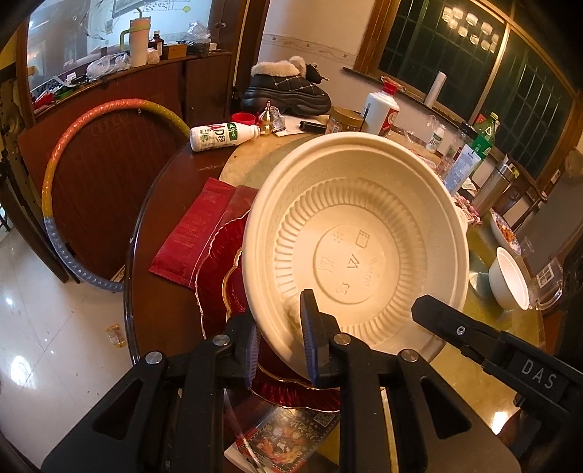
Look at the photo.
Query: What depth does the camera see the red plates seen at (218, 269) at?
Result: 18.2 centimetres
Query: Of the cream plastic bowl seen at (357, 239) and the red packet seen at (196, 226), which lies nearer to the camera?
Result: The cream plastic bowl
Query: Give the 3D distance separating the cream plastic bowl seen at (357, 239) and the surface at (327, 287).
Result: 4.0 centimetres
